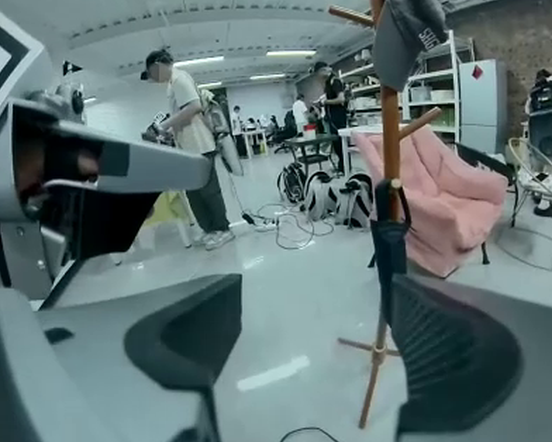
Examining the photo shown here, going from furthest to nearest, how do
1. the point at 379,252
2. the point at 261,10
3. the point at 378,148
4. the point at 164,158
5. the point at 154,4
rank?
the point at 261,10, the point at 154,4, the point at 378,148, the point at 379,252, the point at 164,158

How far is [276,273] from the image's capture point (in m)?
1.42

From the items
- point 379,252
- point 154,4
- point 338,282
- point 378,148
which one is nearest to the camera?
point 379,252

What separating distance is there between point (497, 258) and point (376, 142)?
3.586 feet

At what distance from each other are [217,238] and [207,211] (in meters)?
0.24

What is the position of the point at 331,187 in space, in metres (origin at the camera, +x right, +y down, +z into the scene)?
(0.496, -0.289, 1.847)

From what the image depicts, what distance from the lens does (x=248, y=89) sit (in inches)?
183.04

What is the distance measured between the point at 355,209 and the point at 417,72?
3.08 meters

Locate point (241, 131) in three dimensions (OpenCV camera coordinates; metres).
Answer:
(-0.873, -2.084, 4.780)

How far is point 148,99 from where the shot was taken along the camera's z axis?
4.13 metres

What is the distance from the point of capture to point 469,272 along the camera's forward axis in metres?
0.95

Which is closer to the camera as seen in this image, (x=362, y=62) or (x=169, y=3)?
(x=169, y=3)

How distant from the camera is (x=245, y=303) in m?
1.24

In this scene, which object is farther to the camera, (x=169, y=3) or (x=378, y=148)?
(x=169, y=3)

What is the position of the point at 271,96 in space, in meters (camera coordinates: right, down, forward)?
(-0.207, -3.053, 4.704)

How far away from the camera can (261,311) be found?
116.6cm

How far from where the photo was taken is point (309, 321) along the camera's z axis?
1042mm

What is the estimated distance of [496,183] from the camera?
0.70 meters

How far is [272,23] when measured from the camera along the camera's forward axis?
9.106 ft

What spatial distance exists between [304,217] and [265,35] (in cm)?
388.5

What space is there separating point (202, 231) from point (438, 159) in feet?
6.91

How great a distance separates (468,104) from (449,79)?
0.70 m

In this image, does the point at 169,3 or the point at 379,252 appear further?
the point at 169,3
